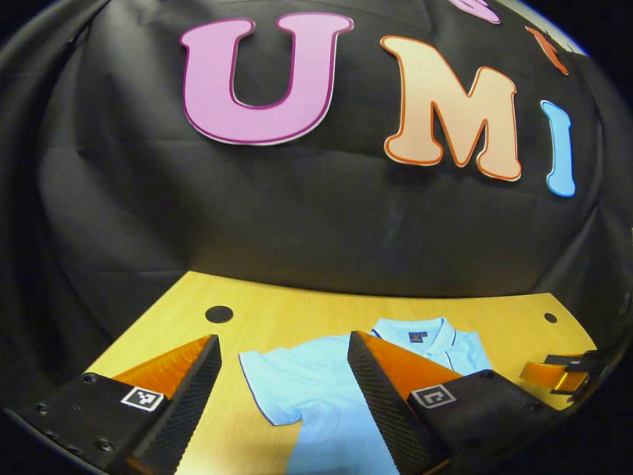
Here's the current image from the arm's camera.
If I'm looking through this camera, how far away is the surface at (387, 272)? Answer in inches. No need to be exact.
20 in
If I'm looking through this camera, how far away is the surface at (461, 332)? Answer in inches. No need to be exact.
16 in
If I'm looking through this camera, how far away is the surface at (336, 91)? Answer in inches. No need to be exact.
14 in
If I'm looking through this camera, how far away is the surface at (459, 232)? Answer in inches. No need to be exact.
18 in
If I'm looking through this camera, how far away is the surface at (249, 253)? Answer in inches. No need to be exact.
20 in
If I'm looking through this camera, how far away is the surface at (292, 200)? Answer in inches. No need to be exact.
17 in
